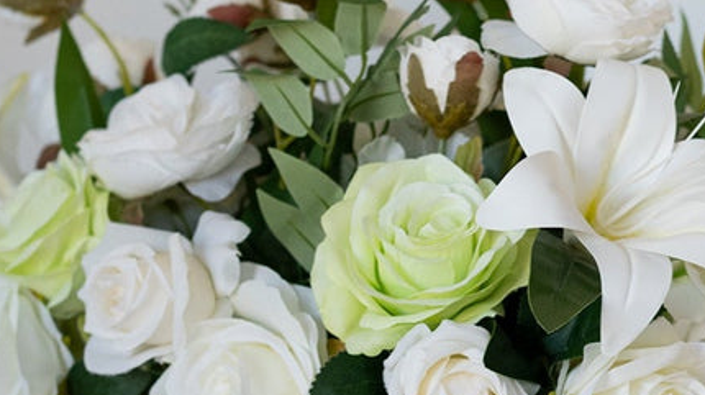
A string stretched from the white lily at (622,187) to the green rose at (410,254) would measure 0.09 m.
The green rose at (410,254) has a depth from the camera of 1.22 m.
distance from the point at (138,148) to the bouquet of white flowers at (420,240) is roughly 0.16 m
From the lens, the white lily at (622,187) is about 1.22 m away.
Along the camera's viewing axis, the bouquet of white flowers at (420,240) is 1.23 m out.
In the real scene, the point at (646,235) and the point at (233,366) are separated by 0.19 m, point to point.
